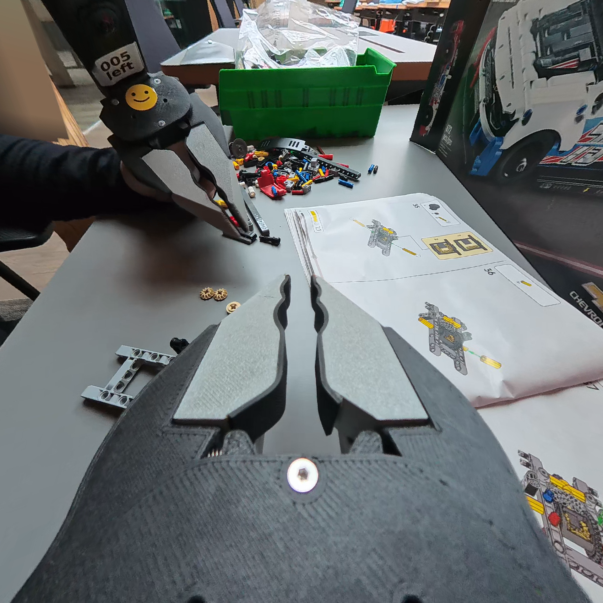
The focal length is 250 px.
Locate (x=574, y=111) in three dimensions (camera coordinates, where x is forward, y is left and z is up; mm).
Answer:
(217, -234, 163)

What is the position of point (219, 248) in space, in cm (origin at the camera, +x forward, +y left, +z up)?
(27.9, 9.1, 5.8)

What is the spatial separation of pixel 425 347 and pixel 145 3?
6.057 feet

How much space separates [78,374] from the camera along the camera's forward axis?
187 millimetres

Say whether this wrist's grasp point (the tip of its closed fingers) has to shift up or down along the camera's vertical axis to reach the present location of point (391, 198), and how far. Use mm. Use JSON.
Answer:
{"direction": "up", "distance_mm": 126}

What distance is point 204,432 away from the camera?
61mm

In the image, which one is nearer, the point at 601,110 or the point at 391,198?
the point at 601,110

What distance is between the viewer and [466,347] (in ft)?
0.610

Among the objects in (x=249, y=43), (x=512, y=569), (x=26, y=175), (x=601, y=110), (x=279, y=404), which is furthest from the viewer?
(x=249, y=43)

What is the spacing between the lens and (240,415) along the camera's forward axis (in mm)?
65

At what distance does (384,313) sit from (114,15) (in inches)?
10.92

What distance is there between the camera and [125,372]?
7.00 inches

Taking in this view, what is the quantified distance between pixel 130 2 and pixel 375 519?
1.813 meters

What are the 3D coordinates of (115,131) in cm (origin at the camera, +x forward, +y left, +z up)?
(21.1, 15.5, 14.2)

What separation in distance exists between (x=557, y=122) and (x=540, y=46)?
0.276 feet

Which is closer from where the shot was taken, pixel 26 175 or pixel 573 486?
pixel 573 486

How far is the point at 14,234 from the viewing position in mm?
330

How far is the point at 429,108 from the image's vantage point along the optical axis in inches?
16.33

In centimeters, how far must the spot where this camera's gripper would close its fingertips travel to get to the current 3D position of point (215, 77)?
64.2

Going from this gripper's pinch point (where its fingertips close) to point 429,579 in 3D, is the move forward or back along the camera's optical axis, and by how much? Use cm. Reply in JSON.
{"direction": "back", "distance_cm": 11.5}

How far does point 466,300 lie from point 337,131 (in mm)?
416

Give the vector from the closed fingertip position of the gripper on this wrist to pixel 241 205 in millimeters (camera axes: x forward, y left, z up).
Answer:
(71, 53, 71)

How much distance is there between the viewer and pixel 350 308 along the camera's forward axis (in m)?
0.105

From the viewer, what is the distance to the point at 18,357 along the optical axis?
19.6 centimetres

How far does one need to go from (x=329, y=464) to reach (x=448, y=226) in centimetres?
31.7

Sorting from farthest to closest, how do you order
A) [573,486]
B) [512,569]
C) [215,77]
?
1. [215,77]
2. [573,486]
3. [512,569]
